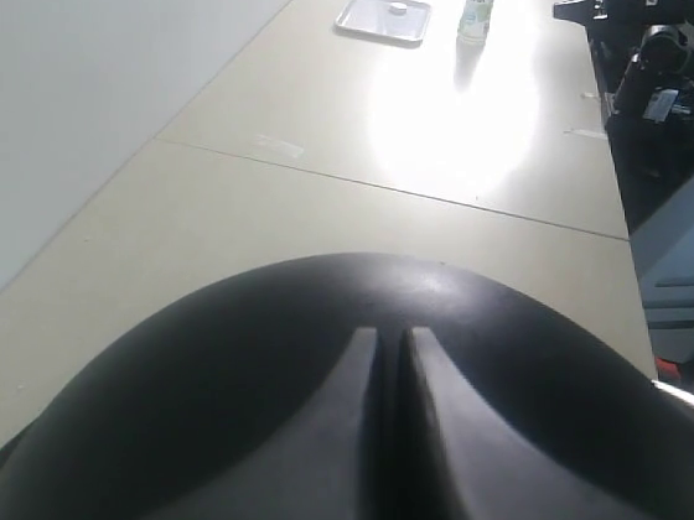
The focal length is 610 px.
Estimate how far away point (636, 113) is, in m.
1.02
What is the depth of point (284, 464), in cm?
6.9
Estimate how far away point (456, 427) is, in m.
0.08
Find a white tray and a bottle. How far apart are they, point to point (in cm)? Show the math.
White tray: pixel (383, 17), depth ≈ 126.4 cm
Bottle: pixel (476, 5), depth ≈ 120.1 cm
Offset across the image ≈ 18.3 cm
Depth offset = 126.4 - 120.1 = 6.3 cm
Total distance = sqrt(offset across the image^2 + depth offset^2) = sqrt(18.3^2 + 6.3^2) = 19.4 cm
